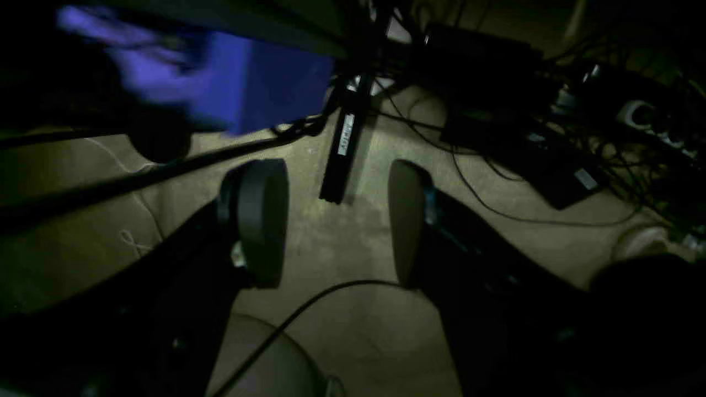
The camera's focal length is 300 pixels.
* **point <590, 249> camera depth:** 331mm
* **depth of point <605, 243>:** 326mm
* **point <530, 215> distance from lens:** 331mm
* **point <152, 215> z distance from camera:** 414mm
